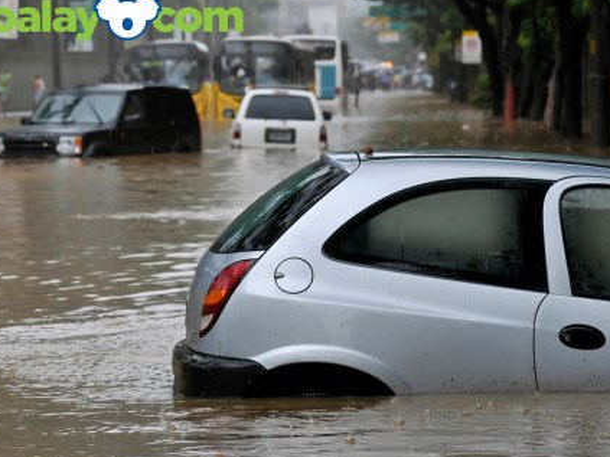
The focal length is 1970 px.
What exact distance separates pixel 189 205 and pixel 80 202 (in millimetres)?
1387

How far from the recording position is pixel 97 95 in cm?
3482

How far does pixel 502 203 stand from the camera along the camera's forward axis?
792cm

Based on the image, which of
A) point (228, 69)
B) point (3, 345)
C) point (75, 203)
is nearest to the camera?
point (3, 345)

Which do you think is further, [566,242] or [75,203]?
[75,203]

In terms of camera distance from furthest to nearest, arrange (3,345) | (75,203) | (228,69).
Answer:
1. (228,69)
2. (75,203)
3. (3,345)

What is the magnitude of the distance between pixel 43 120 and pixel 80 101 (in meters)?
0.74

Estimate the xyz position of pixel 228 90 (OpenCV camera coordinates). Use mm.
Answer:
(-2504, -4537, 64479)

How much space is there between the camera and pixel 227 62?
6398 centimetres

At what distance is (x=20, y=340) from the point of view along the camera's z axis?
1224 cm

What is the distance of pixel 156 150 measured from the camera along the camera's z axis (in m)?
36.2

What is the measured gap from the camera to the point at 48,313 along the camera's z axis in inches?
539

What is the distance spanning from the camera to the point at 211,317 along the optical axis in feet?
26.5

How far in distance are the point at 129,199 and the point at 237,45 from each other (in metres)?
38.7

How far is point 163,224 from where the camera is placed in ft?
71.2

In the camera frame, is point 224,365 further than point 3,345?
No

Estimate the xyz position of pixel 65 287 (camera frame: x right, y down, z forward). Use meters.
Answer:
(-1.87, 0.46, 15.38)

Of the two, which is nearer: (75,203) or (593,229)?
(593,229)

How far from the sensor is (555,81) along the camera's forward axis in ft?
163

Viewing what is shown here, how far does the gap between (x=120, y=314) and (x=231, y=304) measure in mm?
5729

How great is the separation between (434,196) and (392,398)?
0.83 metres

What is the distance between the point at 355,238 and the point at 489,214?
551 millimetres

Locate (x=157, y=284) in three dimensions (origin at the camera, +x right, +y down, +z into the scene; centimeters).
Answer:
(-116, 44, 1557)
